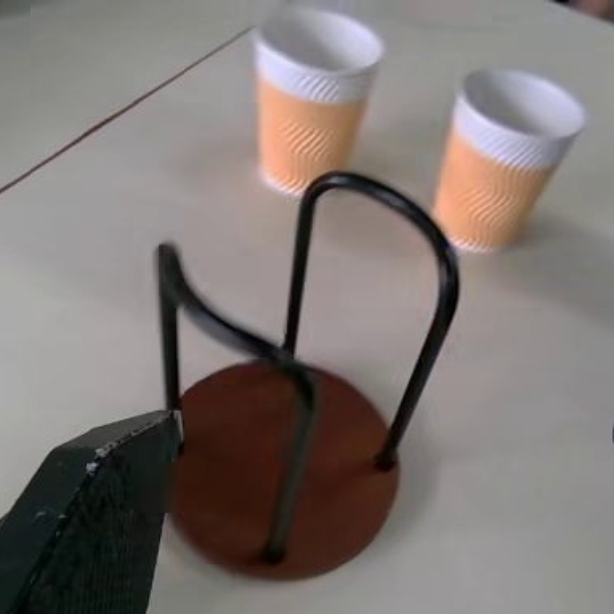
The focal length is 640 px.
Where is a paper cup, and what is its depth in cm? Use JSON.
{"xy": [496, 164], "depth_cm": 34.2}
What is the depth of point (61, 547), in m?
0.064
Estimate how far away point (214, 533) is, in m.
0.245
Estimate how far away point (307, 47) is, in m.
0.363
